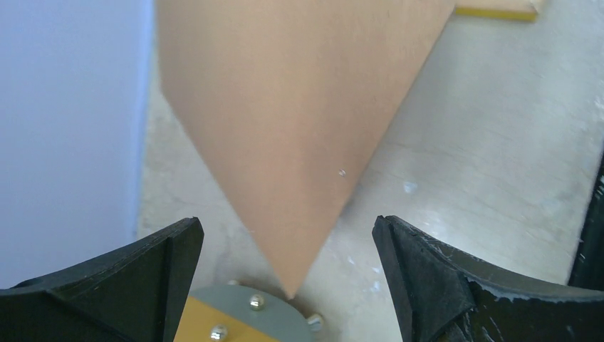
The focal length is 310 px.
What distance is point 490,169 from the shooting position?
1.165 ft

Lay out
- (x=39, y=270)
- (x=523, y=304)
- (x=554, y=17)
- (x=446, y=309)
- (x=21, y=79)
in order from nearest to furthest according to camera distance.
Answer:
(x=523, y=304), (x=446, y=309), (x=554, y=17), (x=21, y=79), (x=39, y=270)

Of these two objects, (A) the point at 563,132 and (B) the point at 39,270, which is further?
(B) the point at 39,270

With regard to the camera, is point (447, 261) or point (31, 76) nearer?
point (447, 261)

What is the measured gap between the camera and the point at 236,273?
52.7 cm

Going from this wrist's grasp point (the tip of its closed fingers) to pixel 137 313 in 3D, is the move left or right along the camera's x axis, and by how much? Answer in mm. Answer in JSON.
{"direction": "left", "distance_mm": 45}

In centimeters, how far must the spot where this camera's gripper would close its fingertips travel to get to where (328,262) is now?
32.2

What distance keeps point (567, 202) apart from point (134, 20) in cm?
73.7

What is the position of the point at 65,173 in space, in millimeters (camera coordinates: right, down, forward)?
(-421, -1, 528)

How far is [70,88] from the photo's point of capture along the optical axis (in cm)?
50.9

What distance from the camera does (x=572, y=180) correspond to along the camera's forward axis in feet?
1.057

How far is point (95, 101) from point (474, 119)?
24.18 inches

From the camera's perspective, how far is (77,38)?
1.656 ft

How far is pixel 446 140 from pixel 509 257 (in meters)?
0.154

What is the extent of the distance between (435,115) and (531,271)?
207 mm

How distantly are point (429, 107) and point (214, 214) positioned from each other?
1.275 ft

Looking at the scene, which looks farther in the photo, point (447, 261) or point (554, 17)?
point (554, 17)

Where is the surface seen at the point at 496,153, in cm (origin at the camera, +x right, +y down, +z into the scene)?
(22.0, -2.4, 35.2)

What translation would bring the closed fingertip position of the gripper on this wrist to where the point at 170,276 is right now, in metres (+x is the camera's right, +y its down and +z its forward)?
(-0.045, 0.014, -0.031)

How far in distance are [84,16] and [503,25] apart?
2.047ft

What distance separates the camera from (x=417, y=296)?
0.363ft

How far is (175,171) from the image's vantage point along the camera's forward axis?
58.1 centimetres

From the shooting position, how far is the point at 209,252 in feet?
1.812

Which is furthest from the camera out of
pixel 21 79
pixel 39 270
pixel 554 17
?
pixel 39 270

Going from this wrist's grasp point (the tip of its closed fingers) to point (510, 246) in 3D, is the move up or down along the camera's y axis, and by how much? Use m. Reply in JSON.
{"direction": "down", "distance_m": 0.059}

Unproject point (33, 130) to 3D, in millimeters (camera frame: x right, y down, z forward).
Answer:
(-431, -69, 478)

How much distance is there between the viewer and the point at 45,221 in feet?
1.693
